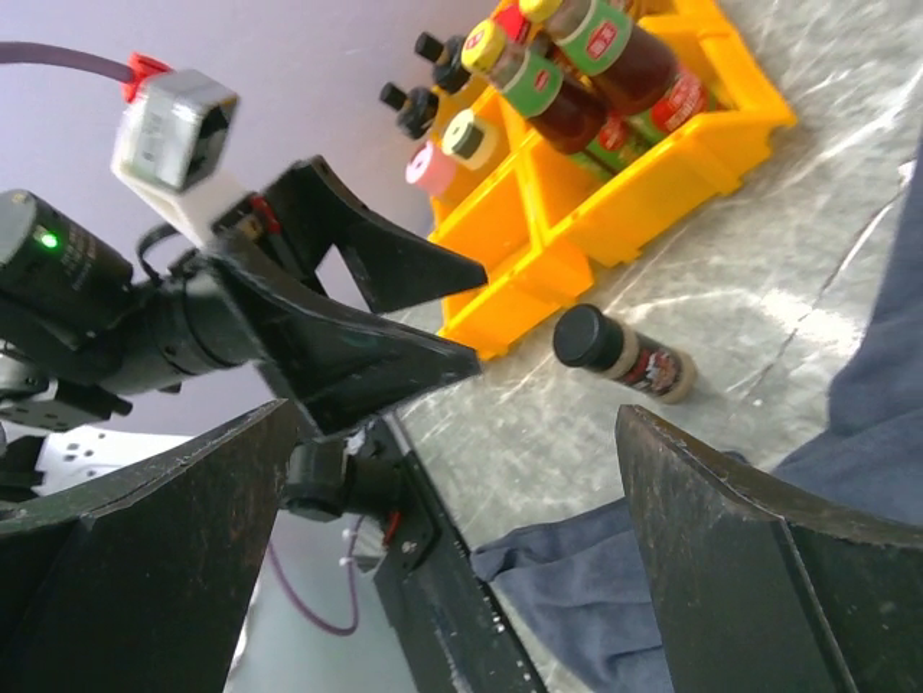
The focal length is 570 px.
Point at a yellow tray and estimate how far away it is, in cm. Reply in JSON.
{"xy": [537, 217], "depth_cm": 45.4}
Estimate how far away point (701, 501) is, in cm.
9.2
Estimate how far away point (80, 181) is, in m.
0.626
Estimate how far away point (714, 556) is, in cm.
8.7
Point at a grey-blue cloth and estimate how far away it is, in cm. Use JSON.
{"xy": [571, 573], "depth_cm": 40.6}
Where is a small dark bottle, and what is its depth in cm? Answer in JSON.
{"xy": [594, 342], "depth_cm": 33.2}
